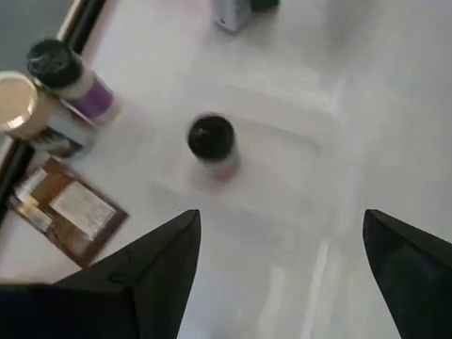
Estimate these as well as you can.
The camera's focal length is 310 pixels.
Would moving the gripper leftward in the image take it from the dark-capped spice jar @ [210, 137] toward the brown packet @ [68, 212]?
yes
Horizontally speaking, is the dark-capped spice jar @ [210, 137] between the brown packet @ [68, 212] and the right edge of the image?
yes
